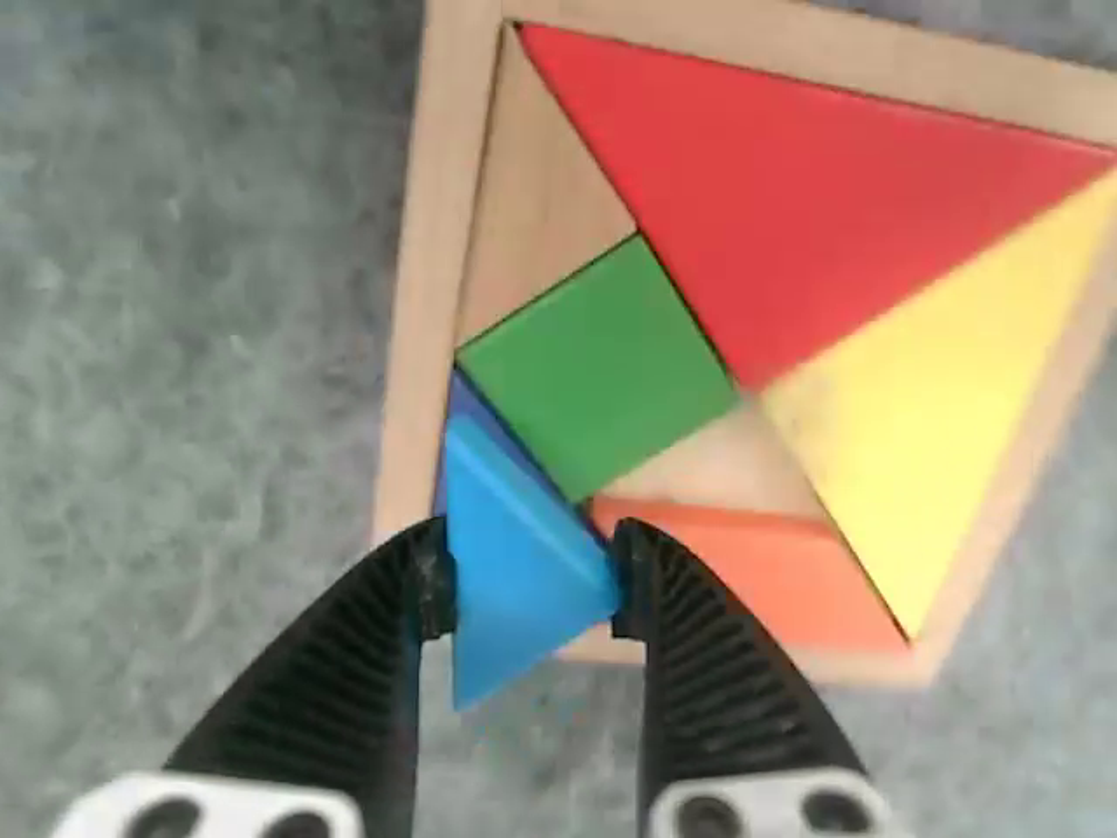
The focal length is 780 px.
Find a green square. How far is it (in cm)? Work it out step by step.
Location: (594, 367)
Opposite edges: (511, 432), (689, 316)
Span in pixels = √((689 - 511)² + (432 - 316)²) = 212 px
Real span ≈ 3.6 cm
Distance = focal length × real span / span in pixels = 780 × 3.6 / 212 = 13.2 cm
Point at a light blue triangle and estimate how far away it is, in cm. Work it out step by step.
Location: (501, 517)
Opposite edges: (456, 562), (606, 556)
Span in pixels = √((606 - 456)² + (562 - 556)²) = 150 px
Real span ≈ 2.3 cm
Distance = focal length × real span / span in pixels = 780 × 2.3 / 150 = 12.0 cm
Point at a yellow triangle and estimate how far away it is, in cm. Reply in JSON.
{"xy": [925, 439], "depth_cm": 14.6}
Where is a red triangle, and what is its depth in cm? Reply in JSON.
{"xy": [788, 191], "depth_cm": 12.3}
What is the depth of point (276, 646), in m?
0.09
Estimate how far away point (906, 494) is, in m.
0.15
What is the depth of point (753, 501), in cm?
15.3
